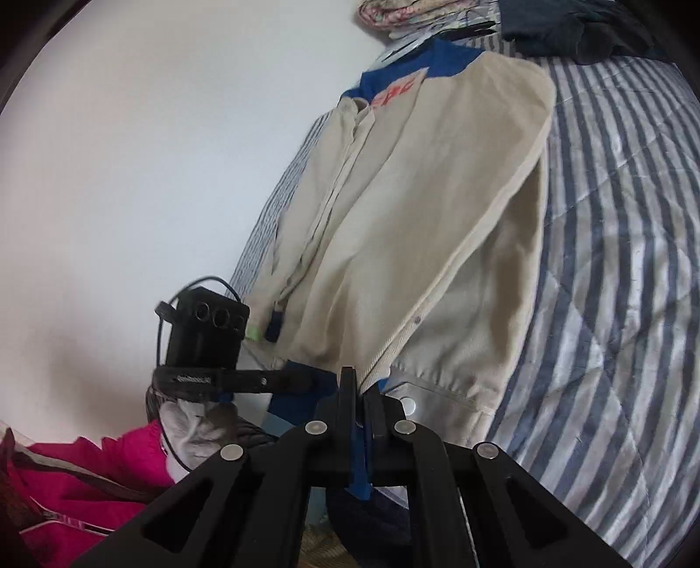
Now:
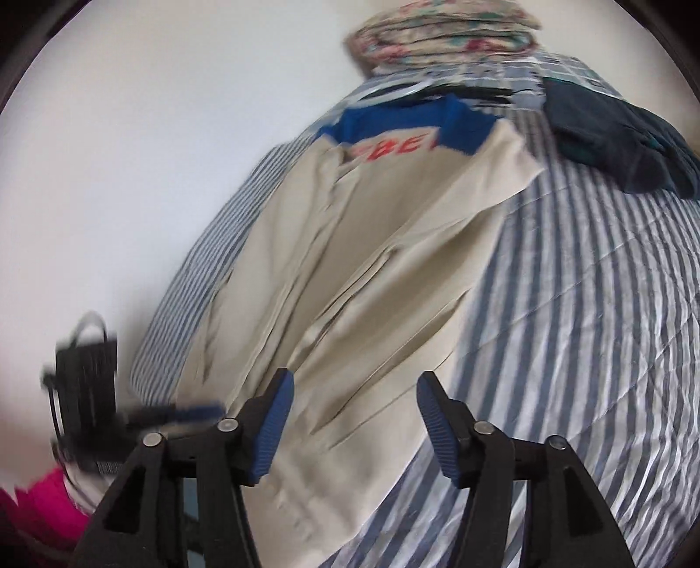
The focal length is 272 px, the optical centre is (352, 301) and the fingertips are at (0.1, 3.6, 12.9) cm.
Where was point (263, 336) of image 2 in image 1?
[311, 231]
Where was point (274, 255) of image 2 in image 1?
[318, 181]
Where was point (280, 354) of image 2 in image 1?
[325, 236]
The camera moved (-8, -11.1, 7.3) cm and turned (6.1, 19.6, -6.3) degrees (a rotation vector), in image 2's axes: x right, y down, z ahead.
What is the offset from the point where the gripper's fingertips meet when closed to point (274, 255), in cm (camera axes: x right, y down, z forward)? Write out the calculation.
In image 1: (318, 181)
Lens distortion: too large to triangulate
Depth ≈ 32.9 cm
Right of the camera ≈ -9.8 cm
Down from the camera ≈ -5.9 cm
From the fingertips = (right, down, depth) - fingertips = (-9.8, -5.9, 32.9) - (0.1, 3.6, 12.9) = (-9.9, -9.5, 20.0) cm
Between the fingers? no
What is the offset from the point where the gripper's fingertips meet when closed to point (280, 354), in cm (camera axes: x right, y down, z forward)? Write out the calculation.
In image 1: (325, 236)
Lens distortion: small
Without the rotation = (325, 236) rotated by (-6.1, -19.6, 6.3) degrees = (232, 253)
Shift in y = 253 - 354 = -101 px
Pixels from centre = 253 - 301 = -48 px
Depth = (focal length · move down - pixels from centre · move ahead) / shift = (272 · (-11.1) - (-48) · 7.3) / (-101) = (-3019.2 - (-350.4)) / (-101) = -2668.8 / (-101) = 26.4 cm
Right of the camera ≈ -7.2 cm
Down from the camera ≈ 5.3 cm
From the fingertips = (right, down, depth) - fingertips = (-7.2, 5.3, 26.4) - (0.1, 3.6, 12.9) = (-7.3, 1.7, 13.5) cm
Between the fingers? no
